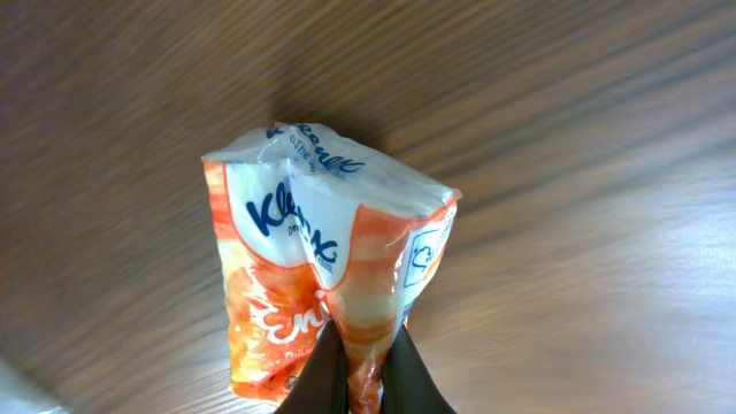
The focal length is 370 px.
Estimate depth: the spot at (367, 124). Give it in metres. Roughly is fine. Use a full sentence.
The spot at (367, 124) lies at roughly 0.09 m from the camera.

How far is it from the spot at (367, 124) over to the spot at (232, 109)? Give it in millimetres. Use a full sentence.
As the crow flies, the spot at (367, 124) to the spot at (232, 109) is 36 mm.

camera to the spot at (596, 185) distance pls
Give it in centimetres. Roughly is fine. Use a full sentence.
The distance between the lens and the spot at (596, 185) is 9 cm.

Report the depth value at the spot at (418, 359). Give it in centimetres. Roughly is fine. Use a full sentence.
The spot at (418, 359) is at a depth of 7 cm.

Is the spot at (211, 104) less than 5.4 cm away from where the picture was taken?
nope

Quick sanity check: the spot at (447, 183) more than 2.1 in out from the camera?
yep

